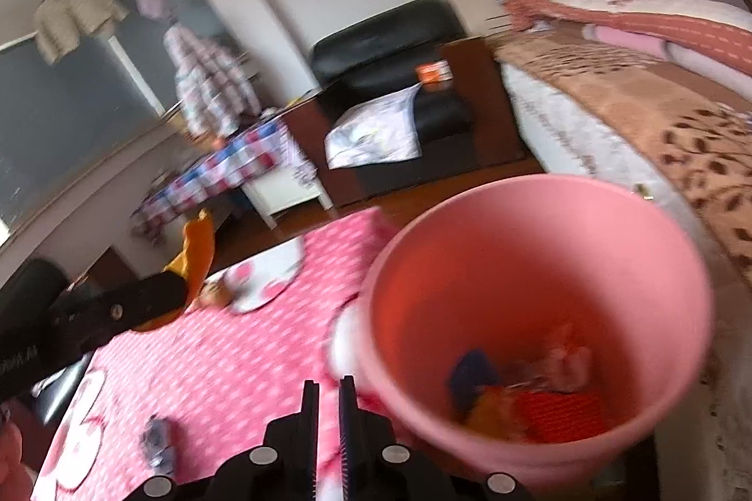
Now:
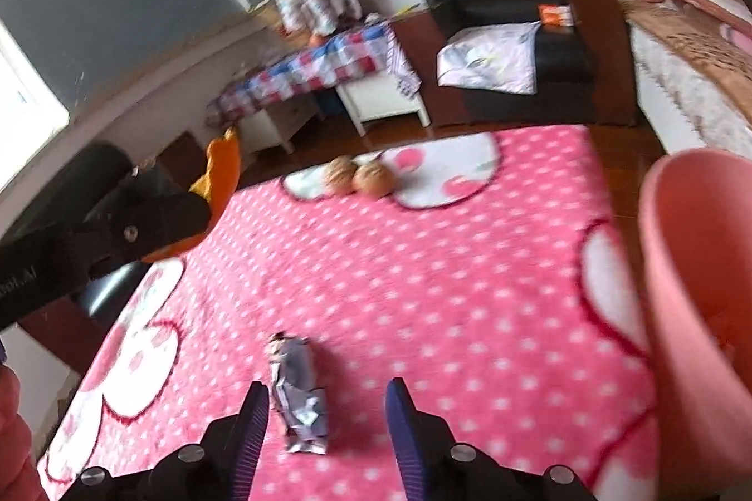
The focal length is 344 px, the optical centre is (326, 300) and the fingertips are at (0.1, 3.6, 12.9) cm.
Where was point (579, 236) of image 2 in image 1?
[335, 313]
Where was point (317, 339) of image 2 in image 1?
[176, 417]
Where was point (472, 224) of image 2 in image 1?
[273, 319]
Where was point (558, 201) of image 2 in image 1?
[332, 286]
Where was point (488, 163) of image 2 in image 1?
[294, 264]
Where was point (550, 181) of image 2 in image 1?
[332, 269]
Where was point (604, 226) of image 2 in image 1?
[357, 299]
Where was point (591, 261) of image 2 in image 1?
[338, 332]
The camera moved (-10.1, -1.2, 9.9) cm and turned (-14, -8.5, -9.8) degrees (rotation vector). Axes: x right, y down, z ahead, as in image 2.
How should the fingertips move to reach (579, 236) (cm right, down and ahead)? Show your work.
Same point in image 1: (335, 313)
Lens distortion: too large to triangulate
Depth by eye ≈ 16.4 cm
Right of the camera ≈ 15.3 cm
Down from the camera ≈ -3.9 cm
From the fingertips = (right, down, depth) - fingertips = (15.3, -3.9, 16.4) - (0.1, 3.6, 12.9) = (15.2, -7.5, 3.5) cm
If I closed now, would that point be between the fingertips? no
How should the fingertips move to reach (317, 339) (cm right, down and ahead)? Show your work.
Same point in image 1: (176, 417)
Lens distortion: too large to triangulate
Depth by eye ≈ 22.6 cm
Right of the camera = (x - centre x) * depth / focal length = (317 - 326) * 22.6 / 344 = -0.6 cm
Down from the camera = (y - centre y) * depth / focal length = (339 - 300) * 22.6 / 344 = 2.6 cm
From the fingertips = (right, down, depth) - fingertips = (-0.6, 2.6, 22.6) - (0.1, 3.6, 12.9) = (-0.7, -1.0, 9.7) cm
If I closed now, would that point be between the fingertips? no
